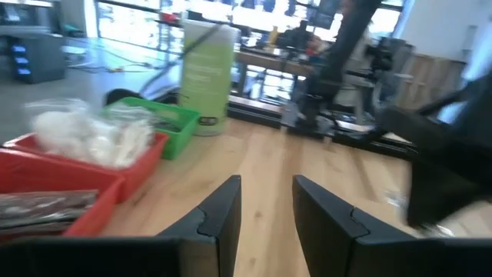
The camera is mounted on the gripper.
Input: Camera view: the red tray at (135, 174) left or right of the gripper? Answer in a sentence.
Output: The answer is left.
Input: How far should the end effector advance along its axis to be level with the red tray at (135, 174)? Tell me briefly.
Output: About 17.7 cm along the axis.
